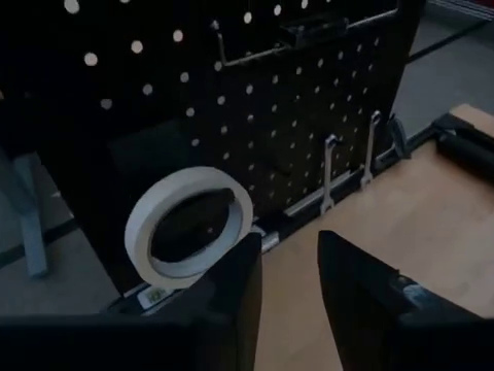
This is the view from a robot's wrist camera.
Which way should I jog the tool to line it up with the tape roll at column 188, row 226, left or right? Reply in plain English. The answer is left.
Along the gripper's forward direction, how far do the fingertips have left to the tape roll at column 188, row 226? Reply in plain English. About 11.5 centimeters along the axis.
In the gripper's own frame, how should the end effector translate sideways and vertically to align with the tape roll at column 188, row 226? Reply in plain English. The gripper should go 5.9 centimeters left and 5.0 centimeters down.
